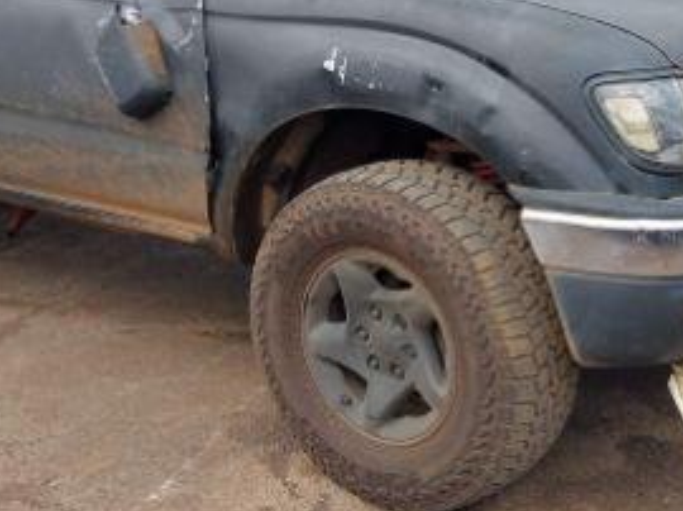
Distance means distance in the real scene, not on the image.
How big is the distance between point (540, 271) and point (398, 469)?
0.62 m

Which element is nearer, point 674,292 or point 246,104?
point 674,292

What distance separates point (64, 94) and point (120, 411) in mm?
955

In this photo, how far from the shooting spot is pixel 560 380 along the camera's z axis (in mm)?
2913

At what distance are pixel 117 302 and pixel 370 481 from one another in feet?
6.02

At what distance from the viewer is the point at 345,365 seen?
3225 mm

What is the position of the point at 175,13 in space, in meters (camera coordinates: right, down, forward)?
(-0.44, -0.64, 3.36)

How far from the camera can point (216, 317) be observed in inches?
179

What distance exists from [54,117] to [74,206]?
0.28 m

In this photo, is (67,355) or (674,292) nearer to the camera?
(674,292)

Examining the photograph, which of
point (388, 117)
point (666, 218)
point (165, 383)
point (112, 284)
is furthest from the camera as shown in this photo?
point (112, 284)

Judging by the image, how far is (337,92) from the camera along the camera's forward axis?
10.00ft

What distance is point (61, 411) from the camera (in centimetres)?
383

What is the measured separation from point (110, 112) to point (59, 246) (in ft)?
6.45

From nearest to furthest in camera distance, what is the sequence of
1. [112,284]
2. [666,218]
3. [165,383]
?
[666,218], [165,383], [112,284]

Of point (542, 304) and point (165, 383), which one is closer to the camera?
point (542, 304)

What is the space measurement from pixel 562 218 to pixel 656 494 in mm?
938

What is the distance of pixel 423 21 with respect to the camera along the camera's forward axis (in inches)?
115

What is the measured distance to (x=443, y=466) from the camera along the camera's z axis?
9.91 ft

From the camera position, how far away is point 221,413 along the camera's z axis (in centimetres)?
377

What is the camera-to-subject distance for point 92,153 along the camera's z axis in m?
3.64

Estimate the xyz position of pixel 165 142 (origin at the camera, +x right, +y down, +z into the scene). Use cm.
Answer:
(-48, -31, 347)

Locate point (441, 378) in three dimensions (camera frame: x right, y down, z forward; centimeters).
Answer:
(24, 29, 306)
